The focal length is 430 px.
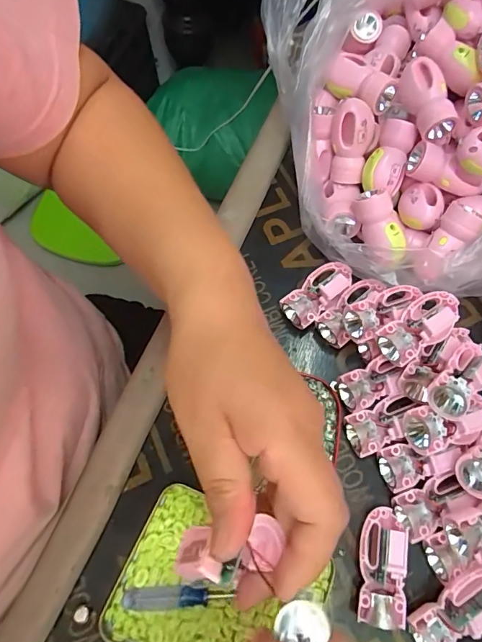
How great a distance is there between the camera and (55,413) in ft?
1.031

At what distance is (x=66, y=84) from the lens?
0.276m

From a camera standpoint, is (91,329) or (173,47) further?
(173,47)

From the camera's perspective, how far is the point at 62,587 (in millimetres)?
293

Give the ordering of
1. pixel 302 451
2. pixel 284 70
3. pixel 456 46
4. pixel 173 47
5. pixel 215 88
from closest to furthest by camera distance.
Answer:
pixel 302 451 < pixel 456 46 < pixel 284 70 < pixel 215 88 < pixel 173 47

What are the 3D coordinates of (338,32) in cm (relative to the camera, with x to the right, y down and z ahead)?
(8.5, -25.3, 35.5)

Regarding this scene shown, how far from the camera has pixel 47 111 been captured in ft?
0.888

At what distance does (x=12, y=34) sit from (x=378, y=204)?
25.4 centimetres

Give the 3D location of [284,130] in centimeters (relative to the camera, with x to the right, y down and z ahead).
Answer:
(4.4, -18.5, 40.3)

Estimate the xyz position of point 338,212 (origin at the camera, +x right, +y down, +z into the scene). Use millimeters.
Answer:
(82, -91, 348)

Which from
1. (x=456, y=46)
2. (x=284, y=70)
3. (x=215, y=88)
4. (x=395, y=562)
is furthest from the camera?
(x=215, y=88)

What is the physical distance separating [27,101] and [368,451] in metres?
0.317

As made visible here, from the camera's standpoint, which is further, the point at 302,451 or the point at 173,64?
the point at 173,64

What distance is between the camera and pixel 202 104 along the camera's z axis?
3.135ft

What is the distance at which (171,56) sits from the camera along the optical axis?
124.3 cm

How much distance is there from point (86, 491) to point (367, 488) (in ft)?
0.649

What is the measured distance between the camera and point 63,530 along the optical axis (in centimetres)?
30.6

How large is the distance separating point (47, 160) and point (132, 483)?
242 mm

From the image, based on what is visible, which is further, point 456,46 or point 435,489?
point 456,46

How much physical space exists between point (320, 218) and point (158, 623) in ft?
1.005

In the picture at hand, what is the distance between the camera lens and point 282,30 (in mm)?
377

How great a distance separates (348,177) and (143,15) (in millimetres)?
1108

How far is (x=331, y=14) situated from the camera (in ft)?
1.148
